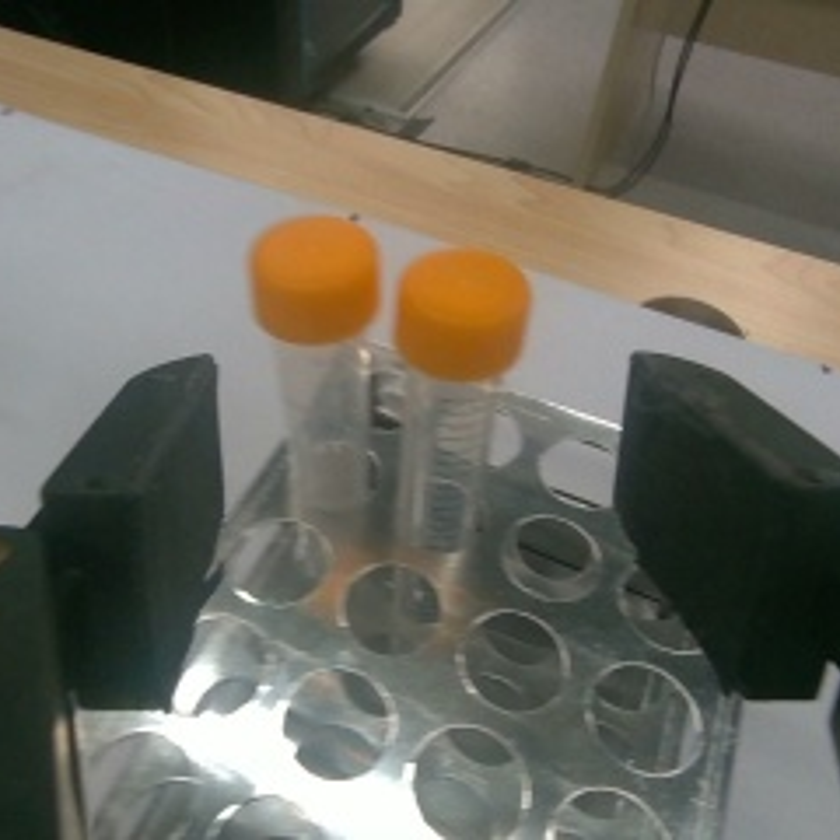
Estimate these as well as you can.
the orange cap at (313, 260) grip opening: 2 cm
